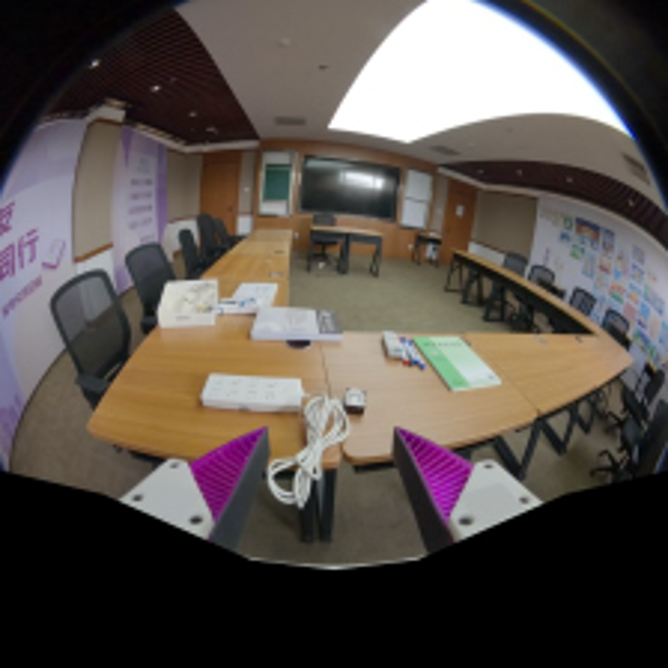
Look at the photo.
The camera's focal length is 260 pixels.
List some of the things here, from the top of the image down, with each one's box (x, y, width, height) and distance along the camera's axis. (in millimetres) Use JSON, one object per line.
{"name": "large black display screen", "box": [301, 155, 99, 66], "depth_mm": 5292}
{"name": "whiteboard", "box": [406, 170, 26, 33], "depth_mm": 5540}
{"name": "whiteboard", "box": [400, 197, 29, 33], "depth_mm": 5835}
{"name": "black mesh office chair", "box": [307, 212, 33, 59], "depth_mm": 4930}
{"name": "black mesh office chair", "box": [197, 215, 33, 50], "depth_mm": 2475}
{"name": "black mesh office chair", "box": [212, 218, 33, 32], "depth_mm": 3125}
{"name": "black mesh office chair", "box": [179, 230, 30, 50], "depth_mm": 2007}
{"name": "black mesh office chair", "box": [125, 245, 51, 89], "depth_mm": 1376}
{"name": "black mesh office chair", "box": [483, 253, 45, 69], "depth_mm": 3766}
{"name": "white cardboard box", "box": [158, 280, 60, 48], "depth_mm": 811}
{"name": "thick white book", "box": [250, 307, 93, 33], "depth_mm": 829}
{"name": "green booklet", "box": [415, 337, 86, 54], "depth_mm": 777}
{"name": "white power strip", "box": [200, 373, 104, 39], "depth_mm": 528}

